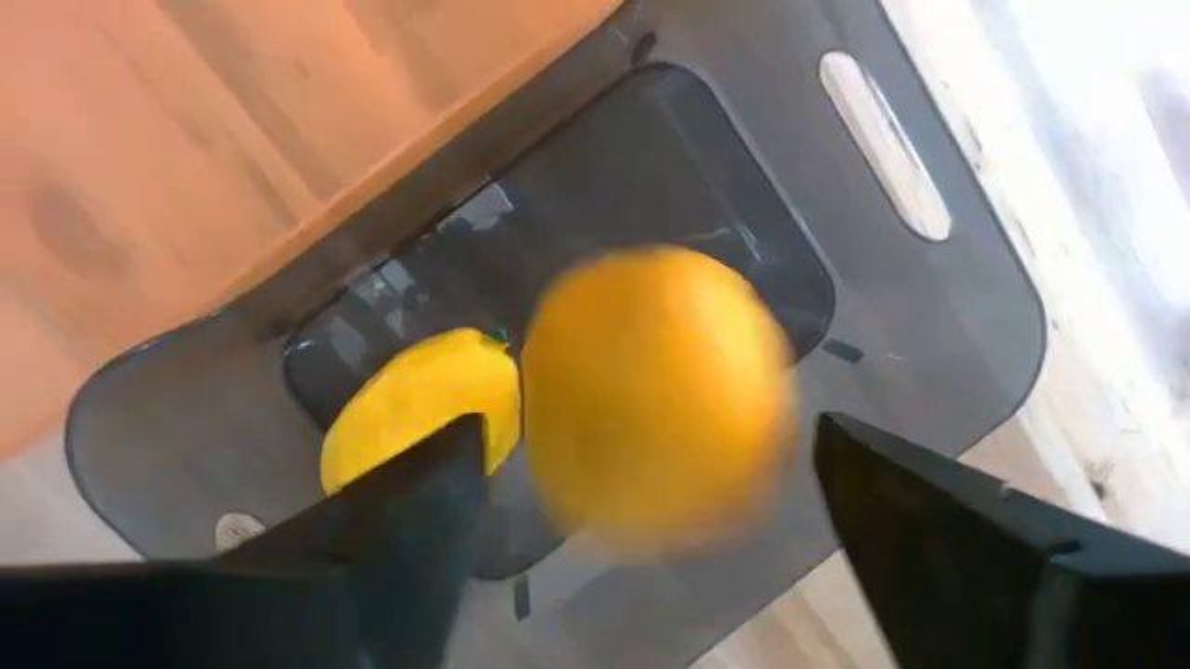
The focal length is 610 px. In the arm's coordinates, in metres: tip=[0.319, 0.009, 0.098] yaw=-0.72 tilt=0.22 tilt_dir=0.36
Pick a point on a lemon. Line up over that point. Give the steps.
Lemon: pixel (655, 398)
Going straight down, the gripper lands at: (653, 414)
Gap right in the picture: about 0.000 m
Gap up in the picture: about 0.003 m
Picture right, in the arm's axes = (cos(yaw), sin(yaw)) = (cos(-0.72), sin(-0.72)) = (0.752, -0.659)
Picture up, in the arm's axes = (-sin(yaw), cos(yaw)) = (0.659, 0.752)
Move = gap right * picture right + gap up * picture up = 0.000 * (0.752, -0.659) + 0.003 * (0.659, 0.752) = (0.002, 0.002) m
New position = tip + move = (0.319, 0.009) + (0.002, 0.002) = (0.321, 0.011) m
Length of the move = sqrt(0.002^2 + 0.002^2) = 0.003 m
Lined up to begin with (within 0.02 m)? 0.003 < 0.02, so yes
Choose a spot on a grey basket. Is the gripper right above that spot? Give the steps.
Grey basket: pixel (930, 318)
Going straight down, the gripper lands at: (653, 414)
Gap right in the picture: about 0.126 m
Gap up in the picture: about 0.005 m
Picture right, in the arm's axes = (cos(yaw), sin(yaw)) = (cos(-0.72), sin(-0.72)) = (0.752, -0.659)
Picture up, in the arm's axes = (-sin(yaw), cos(yaw)) = (0.659, 0.752)
Move = gap right * picture right + gap up * picture up = 0.126 * (0.752, -0.659) + 0.005 * (0.659, 0.752) = (0.098, -0.079) m
New position = tip + move = (0.319, 0.009) + (0.098, -0.079) = (0.417, -0.070) m
Length of the move = sqrt(0.098^2 + (-0.079)^2) = 0.126 m
Lined up (within 0.02 m)? 0.126 >= 0.02, so no
